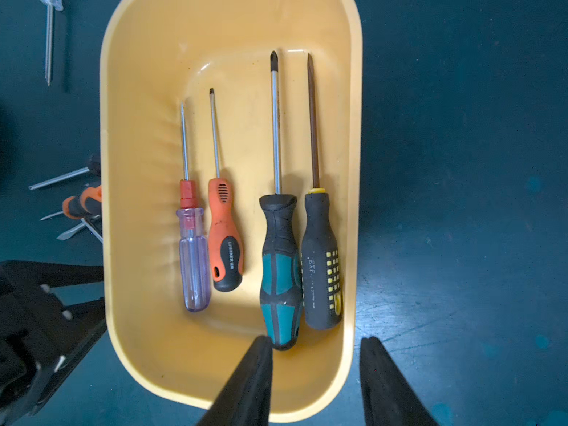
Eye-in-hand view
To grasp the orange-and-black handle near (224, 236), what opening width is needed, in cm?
2.4 centimeters.
